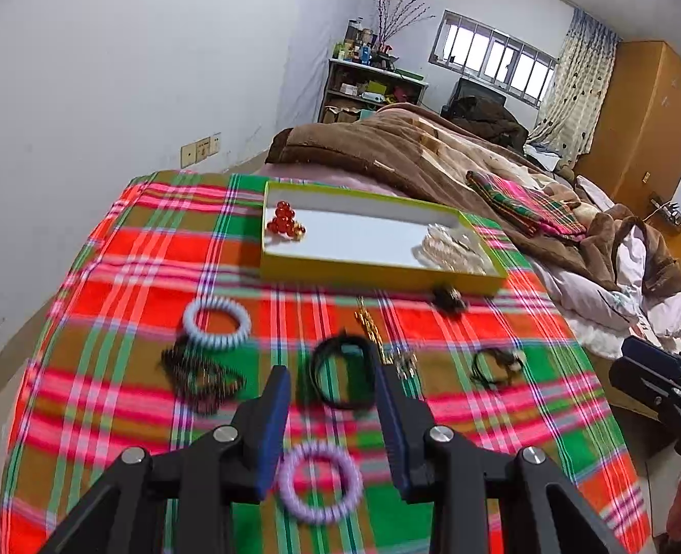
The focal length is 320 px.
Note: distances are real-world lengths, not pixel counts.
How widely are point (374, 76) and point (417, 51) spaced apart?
1.630ft

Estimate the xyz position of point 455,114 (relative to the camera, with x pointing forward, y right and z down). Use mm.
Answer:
(2060, 876, -1242)

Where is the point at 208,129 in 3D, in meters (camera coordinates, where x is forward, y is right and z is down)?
(1.105, -0.529, -0.608)

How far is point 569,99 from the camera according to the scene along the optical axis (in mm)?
1744

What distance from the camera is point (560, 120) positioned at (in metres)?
1.886

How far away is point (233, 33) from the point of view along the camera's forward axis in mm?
920

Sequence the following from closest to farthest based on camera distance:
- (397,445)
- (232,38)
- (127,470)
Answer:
1. (127,470)
2. (397,445)
3. (232,38)

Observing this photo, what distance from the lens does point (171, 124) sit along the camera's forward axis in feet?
2.908

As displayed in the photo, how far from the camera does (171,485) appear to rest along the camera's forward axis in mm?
59

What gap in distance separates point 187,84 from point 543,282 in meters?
1.212

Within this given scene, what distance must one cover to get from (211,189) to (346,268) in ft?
0.763

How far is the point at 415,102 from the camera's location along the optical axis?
2.057 m

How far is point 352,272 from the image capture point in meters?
0.284

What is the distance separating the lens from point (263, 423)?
8.2cm

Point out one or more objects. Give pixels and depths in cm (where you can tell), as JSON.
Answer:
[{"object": "yellow-green tray", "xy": [377, 275], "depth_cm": 29.3}, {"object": "red bead bracelet", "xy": [286, 220]}, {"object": "brown blanket", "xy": [413, 145], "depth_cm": 75.5}, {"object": "black cord tie", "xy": [495, 368]}, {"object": "small dark clip", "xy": [449, 299], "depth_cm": 30.3}, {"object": "black band", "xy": [343, 373]}]

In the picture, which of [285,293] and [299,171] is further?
[299,171]

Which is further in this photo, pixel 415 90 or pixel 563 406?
pixel 415 90

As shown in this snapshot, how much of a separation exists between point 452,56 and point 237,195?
2.625m
